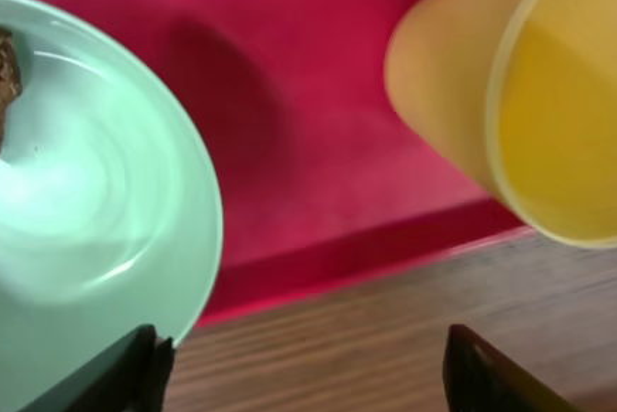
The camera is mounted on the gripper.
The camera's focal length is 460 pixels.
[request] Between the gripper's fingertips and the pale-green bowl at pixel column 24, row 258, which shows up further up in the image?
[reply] In the image, the pale-green bowl at pixel column 24, row 258 appears further up.
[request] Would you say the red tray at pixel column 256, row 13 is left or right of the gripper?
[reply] Left, no doubt.
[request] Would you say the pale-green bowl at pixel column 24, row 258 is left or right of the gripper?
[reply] Left, no doubt.
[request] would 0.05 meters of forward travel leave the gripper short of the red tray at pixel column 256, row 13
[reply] Yep.
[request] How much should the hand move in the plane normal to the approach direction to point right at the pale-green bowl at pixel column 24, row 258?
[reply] It's 0.102 meters left and 0.024 meters down.
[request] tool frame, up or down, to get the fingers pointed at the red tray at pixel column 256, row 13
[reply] Go up.
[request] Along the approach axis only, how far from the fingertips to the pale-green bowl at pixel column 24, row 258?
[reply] Roughly 0.067 meters ahead of the tips.
